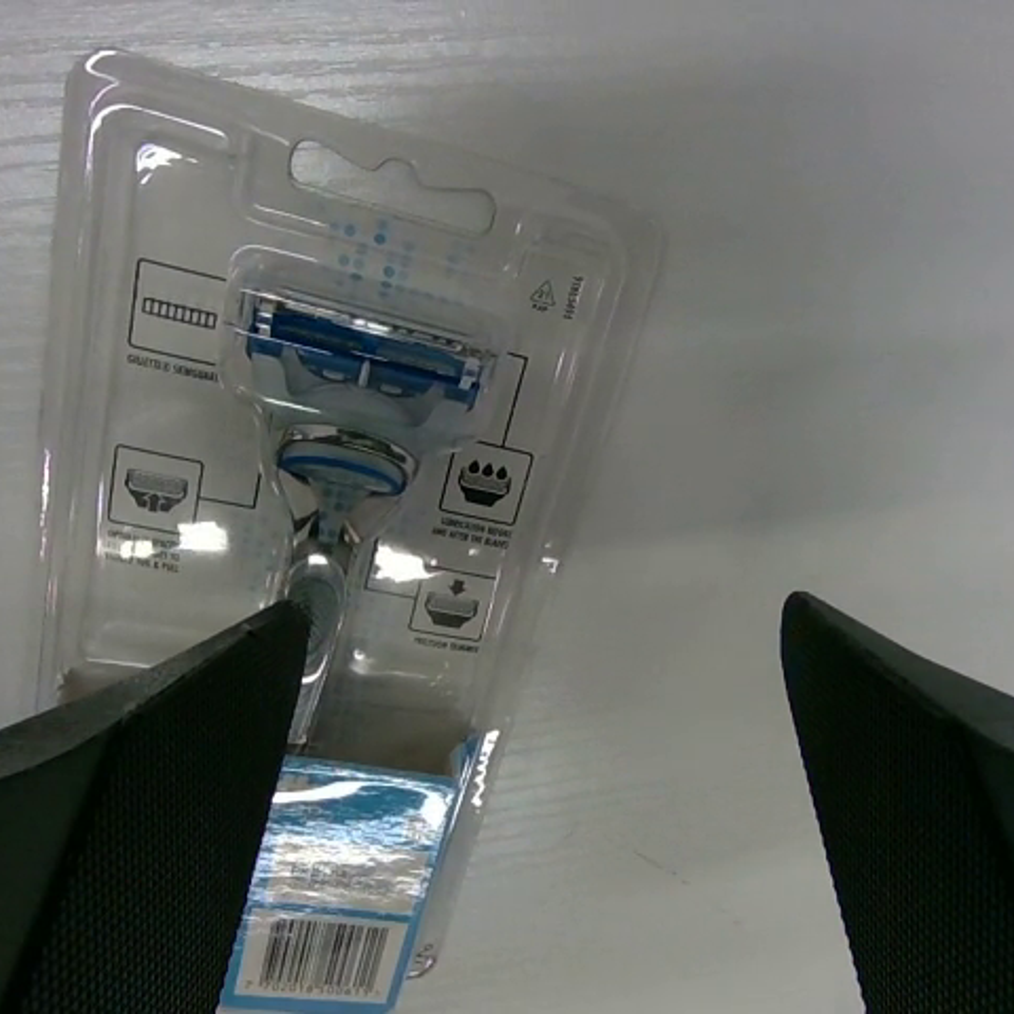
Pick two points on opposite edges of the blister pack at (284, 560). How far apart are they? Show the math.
True size ≈ 10.2 cm
Opposite edges: (43, 487), (531, 635)
Apparent size = √((531 - 43)² + (635 - 487)²) = 510 px
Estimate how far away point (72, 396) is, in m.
0.15
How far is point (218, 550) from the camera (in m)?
0.17
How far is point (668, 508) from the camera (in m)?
0.18
